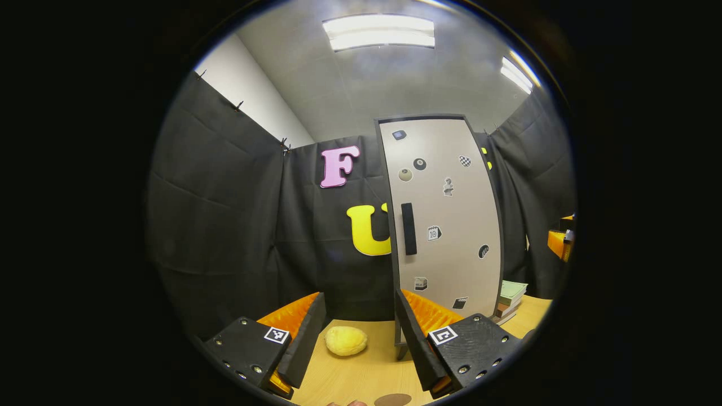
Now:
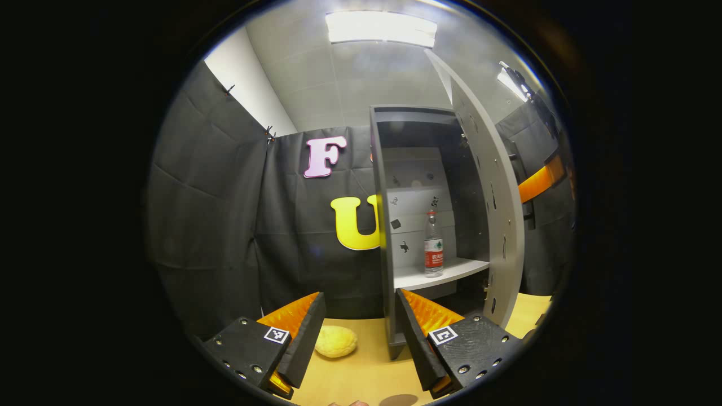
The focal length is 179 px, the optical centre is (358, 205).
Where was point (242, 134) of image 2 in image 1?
[258, 147]
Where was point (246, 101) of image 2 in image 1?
[257, 115]
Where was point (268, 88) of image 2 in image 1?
[278, 98]
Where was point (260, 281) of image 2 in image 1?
[281, 285]
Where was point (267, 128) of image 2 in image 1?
[282, 141]
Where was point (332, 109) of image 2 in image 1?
[343, 116]
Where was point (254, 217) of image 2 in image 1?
[274, 226]
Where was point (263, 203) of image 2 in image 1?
[282, 213]
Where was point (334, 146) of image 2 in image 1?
[347, 156]
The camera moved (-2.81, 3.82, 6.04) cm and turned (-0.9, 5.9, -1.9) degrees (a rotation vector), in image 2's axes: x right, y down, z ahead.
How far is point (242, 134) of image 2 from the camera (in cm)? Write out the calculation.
Match in image 1: (258, 147)
Lens distortion: too large to triangulate
Depth ≈ 105.0 cm
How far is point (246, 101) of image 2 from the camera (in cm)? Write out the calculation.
Match in image 1: (257, 115)
Lens distortion: too large to triangulate
Depth ≈ 133.2 cm
